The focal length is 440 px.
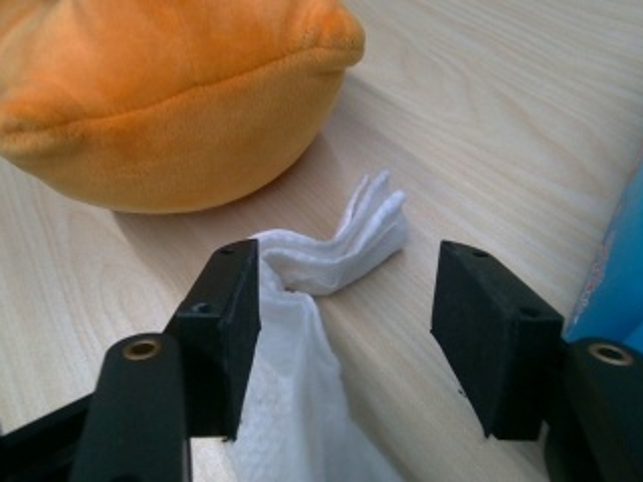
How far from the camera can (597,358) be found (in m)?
0.064

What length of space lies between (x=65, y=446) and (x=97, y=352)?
4.10 inches

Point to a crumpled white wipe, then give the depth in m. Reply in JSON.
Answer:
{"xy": [332, 250], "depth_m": 0.145}

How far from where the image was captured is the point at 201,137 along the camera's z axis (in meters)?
0.137

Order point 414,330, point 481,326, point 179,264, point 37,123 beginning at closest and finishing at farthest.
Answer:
point 481,326 < point 37,123 < point 414,330 < point 179,264

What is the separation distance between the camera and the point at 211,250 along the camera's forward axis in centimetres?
17.4

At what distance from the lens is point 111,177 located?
0.137 metres

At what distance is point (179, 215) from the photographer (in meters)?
0.185

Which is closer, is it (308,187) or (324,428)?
(324,428)

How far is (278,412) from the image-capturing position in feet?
0.432

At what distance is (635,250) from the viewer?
104mm

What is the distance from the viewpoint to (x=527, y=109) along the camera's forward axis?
201 mm

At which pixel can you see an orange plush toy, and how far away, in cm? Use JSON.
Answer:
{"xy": [159, 91], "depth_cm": 12.6}

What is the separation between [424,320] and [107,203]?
0.117m

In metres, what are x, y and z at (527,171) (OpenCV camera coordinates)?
(0.084, -0.029, 0.182)

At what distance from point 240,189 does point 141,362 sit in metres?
0.108

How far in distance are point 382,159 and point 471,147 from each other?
0.038 m

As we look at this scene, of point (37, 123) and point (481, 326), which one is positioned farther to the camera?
point (37, 123)

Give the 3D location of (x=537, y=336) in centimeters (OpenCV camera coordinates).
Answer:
(3.4, 1.5, 6.9)
